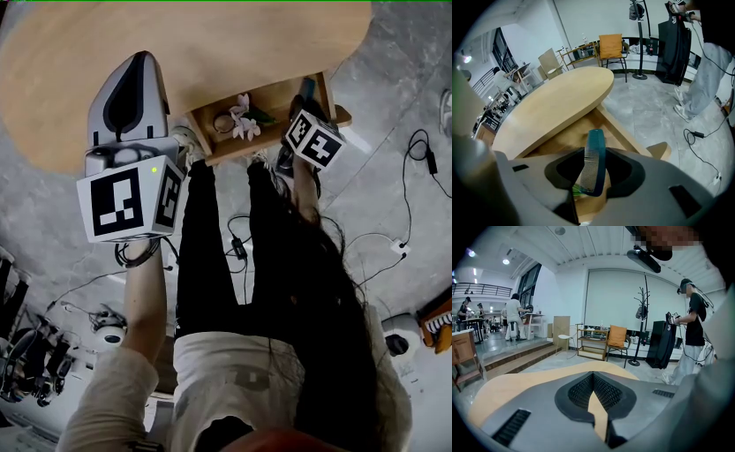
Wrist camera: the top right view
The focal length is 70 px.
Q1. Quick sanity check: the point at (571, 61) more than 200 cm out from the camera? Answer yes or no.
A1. No

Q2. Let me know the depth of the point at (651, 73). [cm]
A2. The depth is 107.0 cm.

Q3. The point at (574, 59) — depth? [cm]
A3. 138.4 cm.

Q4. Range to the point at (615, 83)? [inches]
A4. About 42.3 in.

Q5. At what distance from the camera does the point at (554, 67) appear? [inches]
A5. About 55.6 in from the camera.

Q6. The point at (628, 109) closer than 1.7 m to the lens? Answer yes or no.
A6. Yes

